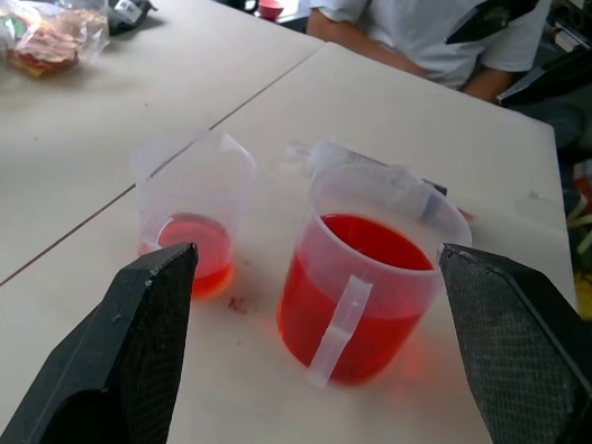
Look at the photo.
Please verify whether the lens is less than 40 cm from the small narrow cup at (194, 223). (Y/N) Y
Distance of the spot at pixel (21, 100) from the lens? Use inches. Roughly 16.7 in.
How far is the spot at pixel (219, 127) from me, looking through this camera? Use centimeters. Maybe 47.0 cm.
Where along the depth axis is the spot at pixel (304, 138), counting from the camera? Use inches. The spot at pixel (304, 138) sits about 19.3 in away.
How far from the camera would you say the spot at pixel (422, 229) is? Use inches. About 11.1 in from the camera.
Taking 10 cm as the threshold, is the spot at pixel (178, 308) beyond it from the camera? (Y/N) N
